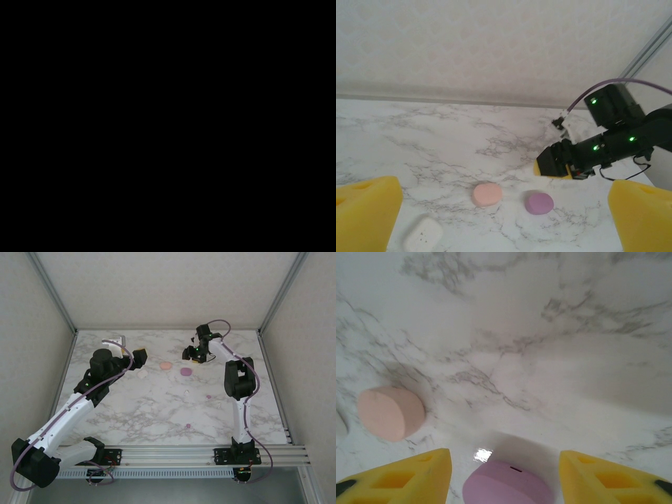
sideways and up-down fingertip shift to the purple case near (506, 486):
0.0 inches to the right, then 1.5 inches down
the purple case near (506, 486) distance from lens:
4.8 inches
